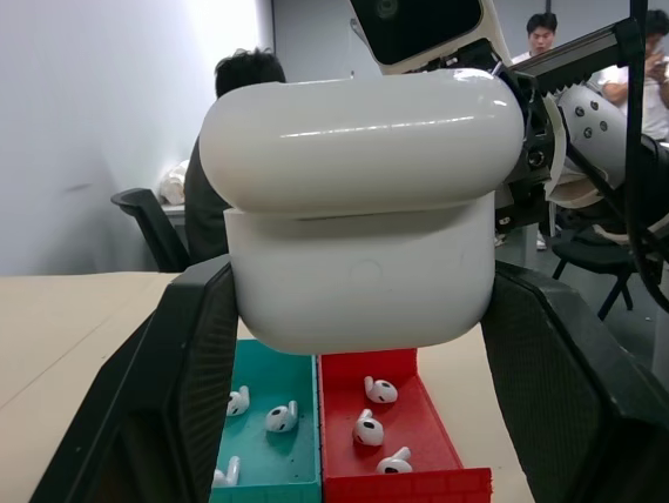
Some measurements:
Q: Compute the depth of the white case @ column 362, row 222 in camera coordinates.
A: Roughly 8.5 cm.
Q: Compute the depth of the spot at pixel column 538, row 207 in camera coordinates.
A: Roughly 16.1 cm.
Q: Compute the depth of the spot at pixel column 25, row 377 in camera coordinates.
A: Roughly 40.6 cm.
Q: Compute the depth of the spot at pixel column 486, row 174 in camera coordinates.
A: Roughly 7.6 cm.
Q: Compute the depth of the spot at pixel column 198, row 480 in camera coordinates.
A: Roughly 6.9 cm.
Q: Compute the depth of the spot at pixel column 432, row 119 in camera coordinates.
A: Roughly 7.3 cm.
